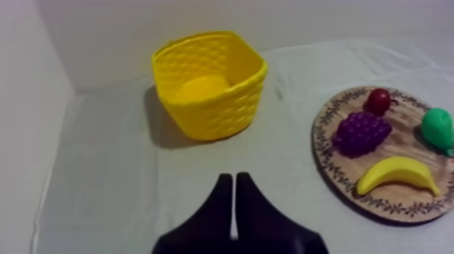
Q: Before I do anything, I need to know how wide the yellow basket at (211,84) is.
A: 17.6 cm.
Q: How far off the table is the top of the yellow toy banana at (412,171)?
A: 4.1 cm.
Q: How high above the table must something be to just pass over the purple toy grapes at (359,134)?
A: 5.3 cm.
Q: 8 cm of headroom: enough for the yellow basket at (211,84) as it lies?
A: No.
